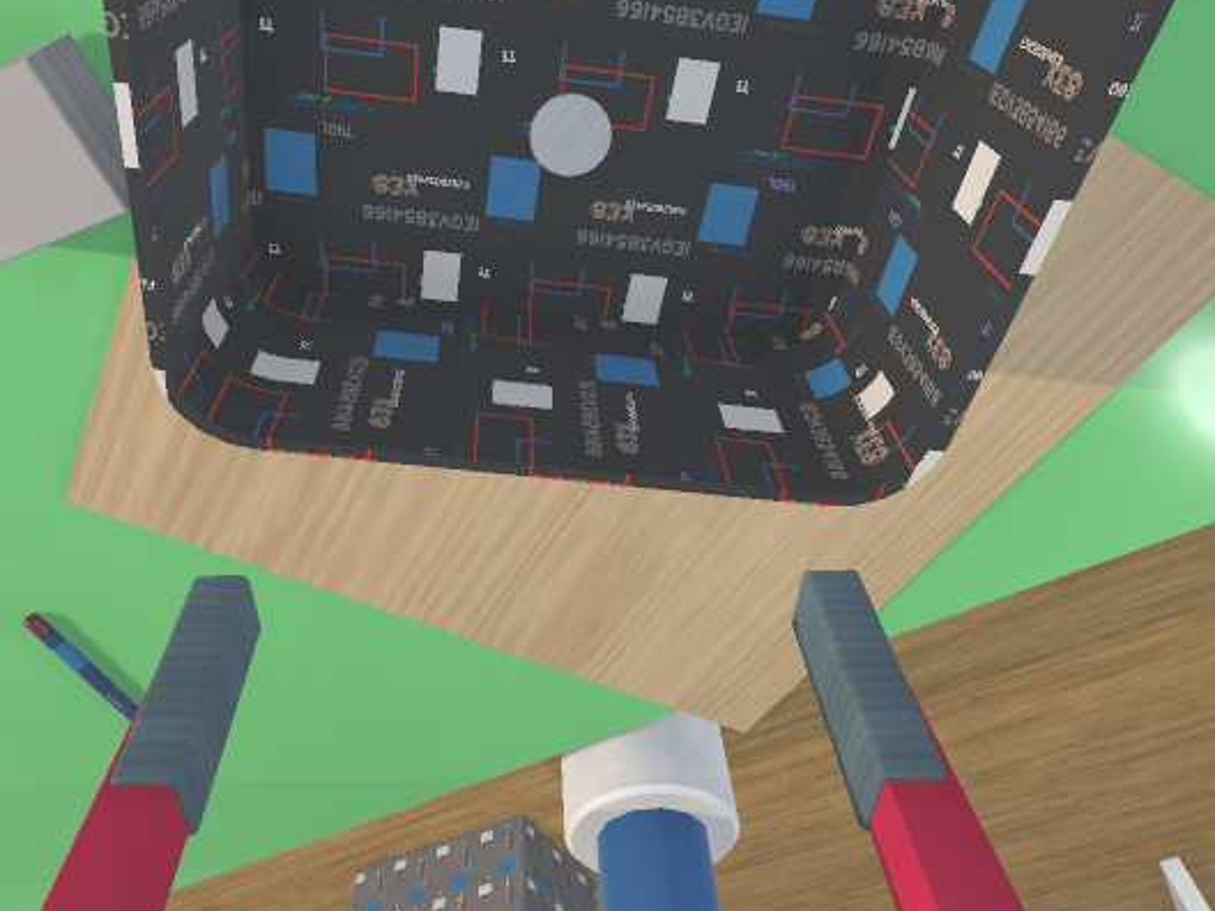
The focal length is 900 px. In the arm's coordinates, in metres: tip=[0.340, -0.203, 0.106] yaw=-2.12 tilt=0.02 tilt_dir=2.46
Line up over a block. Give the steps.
Block: at (1, 159)
Going straight down, the gripper lands at: (522, 157)
Offset right in the image ~ -0.143 m
Offset up in the image ~ 0.010 m
Image right, in the arm's axes = (cos(yaw), sin(yaw)) = (cos(-2.12), sin(-2.12)) = (-0.522, -0.853)
Image up, in the arm's axes = (-sin(yaw), cos(yaw)) = (0.853, -0.522)
Move = offset right * image right + offset up * image up = -0.143 * (-0.522, -0.853) + 0.010 * (0.853, -0.522) = (0.083, 0.117) m
Target = tip + move = (0.340, -0.203) + (0.083, 0.117) = (0.423, -0.086) m
Length of the move = sqrt(0.083**2 + 0.117**2) = 0.143 m
Lined up before moving (within 0.02 m)? 0.143 >= 0.02, so no
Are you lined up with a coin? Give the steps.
Coin: at (569, 134)
Going straight down, the gripper lands at: (522, 157)
Offset right in the image ~ 0.014 m
Offset up in the image ~ 0.007 m
Image right, in the arm's axes = (cos(yaw), sin(yaw)) = (cos(-2.12), sin(-2.12)) = (-0.522, -0.853)
Image up, in the arm's axes = (-sin(yaw), cos(yaw)) = (0.853, -0.522)
Move = offset right * image right + offset up * image up = 0.014 * (-0.522, -0.853) + 0.007 * (0.853, -0.522) = (-0.001, -0.016) m
Target = tip + move = (0.340, -0.203) + (-0.001, -0.016) = (0.339, -0.219) m
Length of the move = sqrt((-0.001)**2 + (-0.016)**2) = 0.016 m
Lined up (within 0.02 m)? 0.016 < 0.02, so yes
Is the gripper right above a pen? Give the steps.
Pen: at (81, 665)
Going straight down, the gripper lands at: (522, 157)
Offset right in the image ~ -0.203 m
Offset up in the image ~ -0.232 m
Image right, in the arm's axes = (cos(yaw), sin(yaw)) = (cos(-2.12), sin(-2.12)) = (-0.522, -0.853)
Image up, in the arm's axes = (-sin(yaw), cos(yaw)) = (0.853, -0.522)
Move = offset right * image right + offset up * image up = -0.203 * (-0.522, -0.853) + (-0.232) * (0.853, -0.522) = (-0.092, 0.294) m
Target = tip + move = (0.340, -0.203) + (-0.092, 0.294) = (0.248, 0.091) m
Length of the move = sqrt((-0.092)**2 + 0.294**2) = 0.308 m
Lined up (within 0.02 m)? 0.308 >= 0.02, so no
